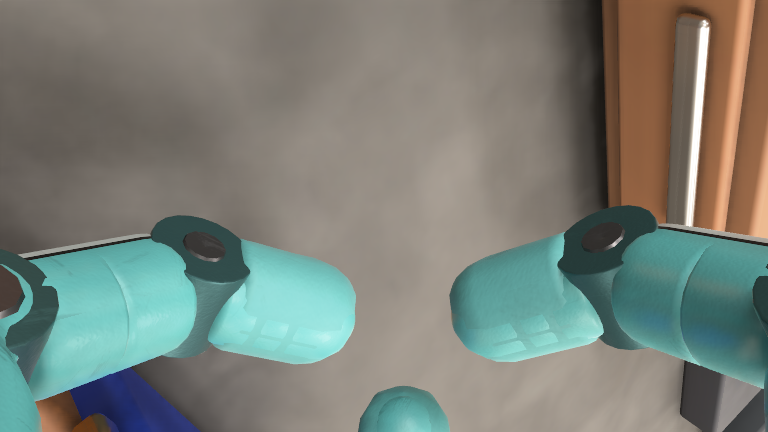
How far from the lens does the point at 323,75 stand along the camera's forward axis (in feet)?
0.482

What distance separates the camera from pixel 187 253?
0.102 m

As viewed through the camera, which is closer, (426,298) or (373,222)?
(373,222)

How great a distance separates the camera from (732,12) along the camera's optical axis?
0.466ft

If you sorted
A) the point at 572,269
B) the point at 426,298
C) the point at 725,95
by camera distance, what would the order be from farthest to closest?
the point at 426,298, the point at 725,95, the point at 572,269

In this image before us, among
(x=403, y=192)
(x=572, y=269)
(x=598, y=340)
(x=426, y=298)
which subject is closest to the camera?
(x=572, y=269)

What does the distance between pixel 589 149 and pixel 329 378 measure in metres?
0.115

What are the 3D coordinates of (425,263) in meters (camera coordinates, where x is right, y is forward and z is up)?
(0.012, 0.197, -0.014)

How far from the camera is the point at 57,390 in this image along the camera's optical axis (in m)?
0.084

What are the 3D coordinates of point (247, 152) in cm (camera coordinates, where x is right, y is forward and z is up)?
(-3.0, 14.4, 1.4)

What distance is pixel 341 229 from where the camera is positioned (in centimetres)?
17.1

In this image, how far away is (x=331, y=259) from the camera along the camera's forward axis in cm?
17.3

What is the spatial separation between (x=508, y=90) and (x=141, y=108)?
4.04 inches

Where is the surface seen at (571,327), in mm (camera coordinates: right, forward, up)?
(30, 105, -18)

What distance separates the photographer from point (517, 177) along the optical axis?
0.206 metres

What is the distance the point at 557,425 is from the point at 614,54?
0.192 metres

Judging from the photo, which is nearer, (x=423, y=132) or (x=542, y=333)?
(x=542, y=333)

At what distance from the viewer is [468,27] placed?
0.547 ft

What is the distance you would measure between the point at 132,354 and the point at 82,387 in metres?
0.046

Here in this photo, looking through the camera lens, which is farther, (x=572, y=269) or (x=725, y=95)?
(x=725, y=95)

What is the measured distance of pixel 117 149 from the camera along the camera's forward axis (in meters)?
0.126

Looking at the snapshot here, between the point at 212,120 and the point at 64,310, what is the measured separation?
0.206ft

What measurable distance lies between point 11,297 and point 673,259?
0.084 metres
